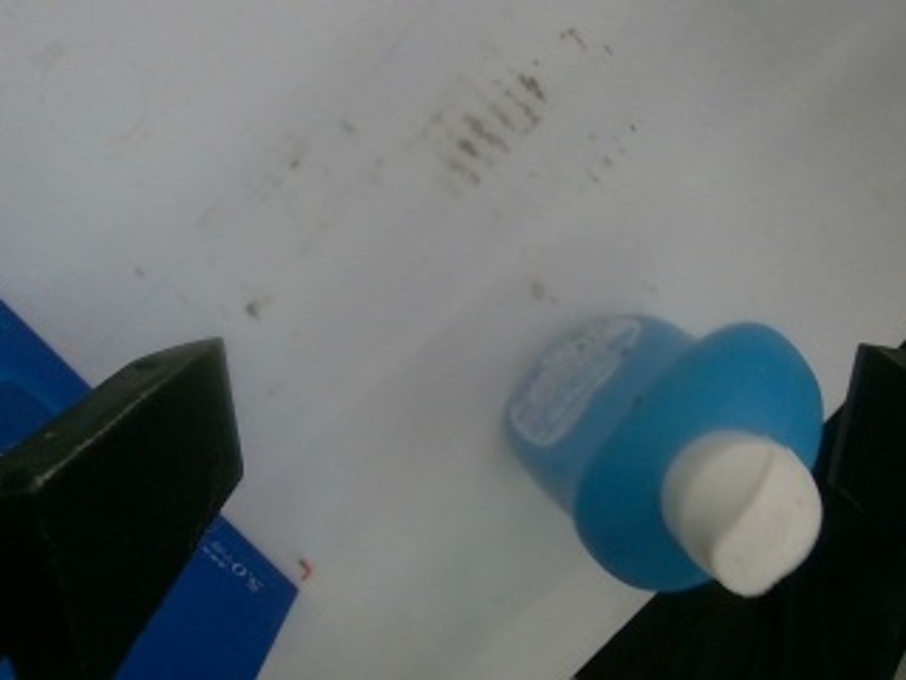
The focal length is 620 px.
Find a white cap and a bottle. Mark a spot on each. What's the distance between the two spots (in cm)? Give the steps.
White cap: at (740, 502), depth ~ 12.8 cm
Bottle: at (666, 420), depth ~ 15.5 cm
Difference across the image ~ 1.5 cm
Depth difference = 15.5 - 12.8 = 2.7 cm
Total distance = sqrt(difference across the image**2 + depth difference**2) = sqrt(1.5**2 + 2.7**2) = 3.1 cm
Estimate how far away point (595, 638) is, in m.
0.331
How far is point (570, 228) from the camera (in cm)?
31.6
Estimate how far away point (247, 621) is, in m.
0.262
